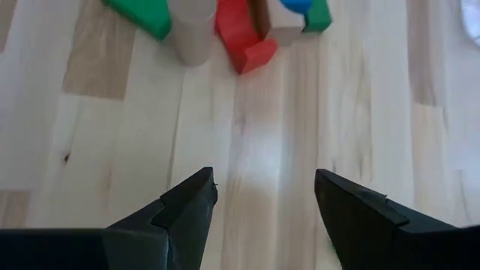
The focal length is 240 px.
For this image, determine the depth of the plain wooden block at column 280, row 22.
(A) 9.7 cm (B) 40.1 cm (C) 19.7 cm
C

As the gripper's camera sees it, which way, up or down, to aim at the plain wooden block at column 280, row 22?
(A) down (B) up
B

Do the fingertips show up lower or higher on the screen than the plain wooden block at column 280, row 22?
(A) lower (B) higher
A

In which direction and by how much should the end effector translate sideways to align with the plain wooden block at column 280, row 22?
right 1.9 cm

